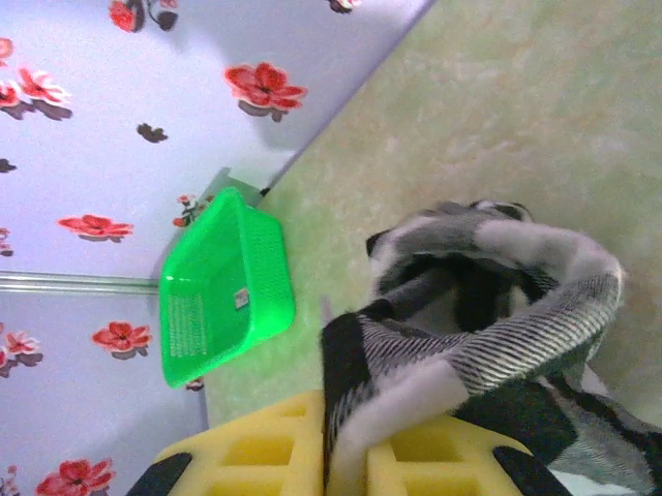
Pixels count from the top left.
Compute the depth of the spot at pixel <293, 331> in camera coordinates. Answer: 63.0 centimetres
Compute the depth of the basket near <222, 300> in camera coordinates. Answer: 81.7 centimetres
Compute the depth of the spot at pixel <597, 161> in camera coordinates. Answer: 33.0 centimetres
